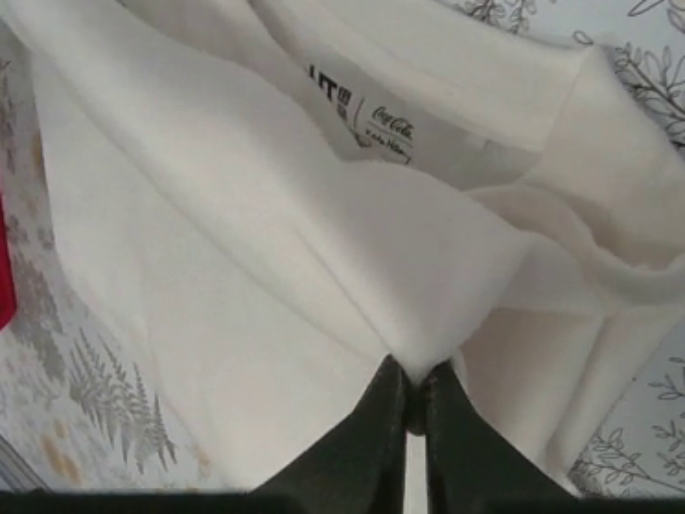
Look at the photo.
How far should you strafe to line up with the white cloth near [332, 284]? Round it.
Left by 2 cm.
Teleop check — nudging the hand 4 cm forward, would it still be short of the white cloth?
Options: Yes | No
No
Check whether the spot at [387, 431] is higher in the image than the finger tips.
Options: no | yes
no
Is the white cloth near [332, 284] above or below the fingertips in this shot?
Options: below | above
above
